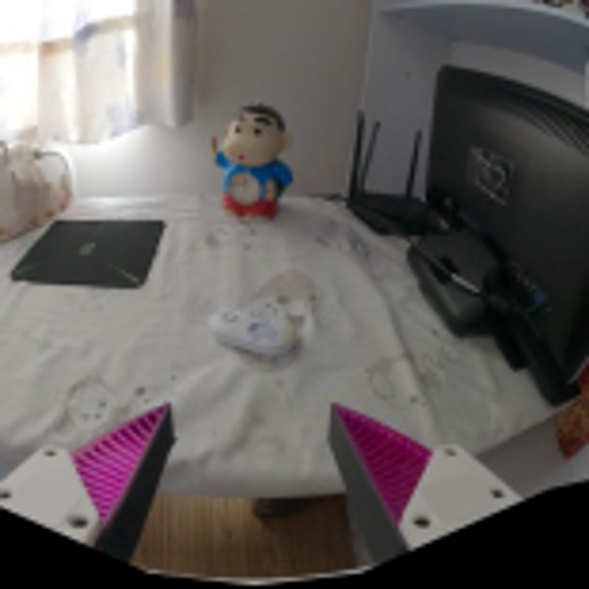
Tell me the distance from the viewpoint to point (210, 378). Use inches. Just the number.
13.7

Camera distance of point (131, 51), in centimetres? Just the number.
59.3

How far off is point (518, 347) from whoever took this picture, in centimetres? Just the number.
44.2

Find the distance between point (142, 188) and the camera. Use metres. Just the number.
0.899

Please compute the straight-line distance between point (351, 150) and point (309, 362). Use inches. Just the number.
30.1

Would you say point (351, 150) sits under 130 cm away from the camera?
yes

